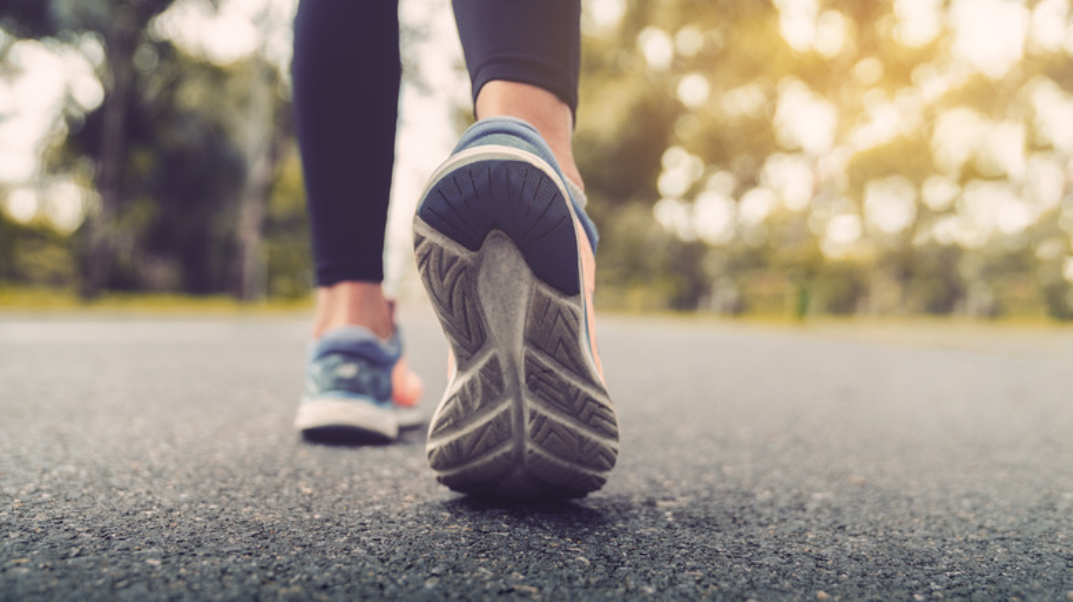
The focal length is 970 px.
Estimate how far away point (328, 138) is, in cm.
85.8
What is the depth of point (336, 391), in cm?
86.2
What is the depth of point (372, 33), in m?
0.836
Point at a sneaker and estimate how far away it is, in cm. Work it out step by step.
Pixel: (513, 322)
Opposite edges: (491, 121), (533, 495)
Apparent size = sqrt((533 - 491)**2 + (495 - 121)**2) = 376 px
Real size ~ 23.0 cm
Distance = focal length * real size / apparent size = 970 * 23.0 / 376 = 59.3 cm
